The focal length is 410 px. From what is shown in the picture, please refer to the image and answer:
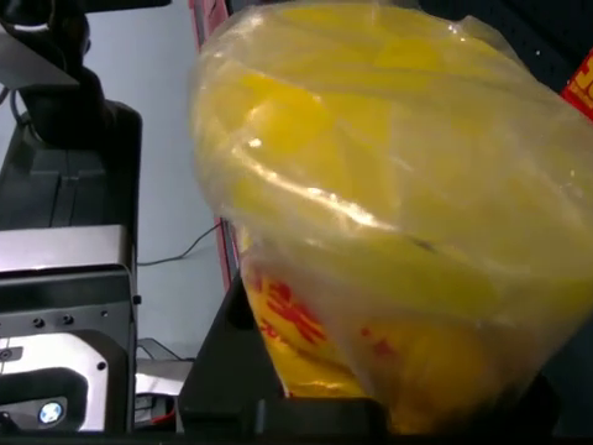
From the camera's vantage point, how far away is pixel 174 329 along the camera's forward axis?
3.683ft

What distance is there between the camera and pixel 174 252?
1.244m

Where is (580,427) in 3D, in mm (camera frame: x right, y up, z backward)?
(164, -118, -227)

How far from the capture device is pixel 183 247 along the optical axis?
1250mm

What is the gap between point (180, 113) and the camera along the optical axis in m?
1.573

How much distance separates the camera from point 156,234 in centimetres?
128.3

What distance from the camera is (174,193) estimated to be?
1.362m

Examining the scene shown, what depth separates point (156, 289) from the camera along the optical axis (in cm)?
118.9

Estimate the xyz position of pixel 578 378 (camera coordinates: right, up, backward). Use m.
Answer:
(0.174, -0.096, -0.242)

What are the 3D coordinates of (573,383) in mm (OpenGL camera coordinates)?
(170, -99, -241)

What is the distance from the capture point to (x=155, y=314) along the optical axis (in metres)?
1.150

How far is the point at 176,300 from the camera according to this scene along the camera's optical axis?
1.168 metres
